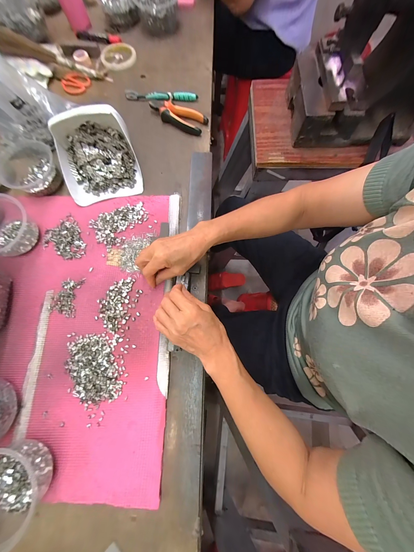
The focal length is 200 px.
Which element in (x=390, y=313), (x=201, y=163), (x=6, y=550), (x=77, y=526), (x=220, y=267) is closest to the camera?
(x=390, y=313)

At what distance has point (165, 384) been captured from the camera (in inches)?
12.84

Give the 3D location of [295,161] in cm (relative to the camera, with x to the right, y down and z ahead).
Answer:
(22.3, -29.0, 49.6)

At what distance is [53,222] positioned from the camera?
1.339ft

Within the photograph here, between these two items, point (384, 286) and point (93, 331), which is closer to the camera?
point (384, 286)

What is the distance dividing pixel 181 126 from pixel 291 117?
0.308m

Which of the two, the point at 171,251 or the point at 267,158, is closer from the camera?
the point at 171,251

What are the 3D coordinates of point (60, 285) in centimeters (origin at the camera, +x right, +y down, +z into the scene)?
(-27.7, 1.8, 37.1)

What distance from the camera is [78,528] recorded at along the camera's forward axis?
28.1 centimetres

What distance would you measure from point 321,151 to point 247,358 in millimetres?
560

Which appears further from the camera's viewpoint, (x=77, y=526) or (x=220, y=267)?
(x=220, y=267)

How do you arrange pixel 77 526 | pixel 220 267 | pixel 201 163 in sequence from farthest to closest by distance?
pixel 220 267 > pixel 201 163 > pixel 77 526

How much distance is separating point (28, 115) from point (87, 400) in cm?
55.4

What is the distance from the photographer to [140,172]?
17.09 inches

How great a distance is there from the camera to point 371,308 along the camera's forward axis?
219 mm

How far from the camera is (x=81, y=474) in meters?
0.296

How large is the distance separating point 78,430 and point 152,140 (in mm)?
602

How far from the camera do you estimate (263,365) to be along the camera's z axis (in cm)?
49.4

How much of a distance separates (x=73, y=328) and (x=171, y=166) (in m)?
0.398

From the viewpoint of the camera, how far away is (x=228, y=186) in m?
0.976

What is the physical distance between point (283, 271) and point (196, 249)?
321mm

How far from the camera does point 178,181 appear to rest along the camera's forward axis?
0.444m

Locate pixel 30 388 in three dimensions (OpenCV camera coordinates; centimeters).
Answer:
(-29.4, 18.7, 32.7)
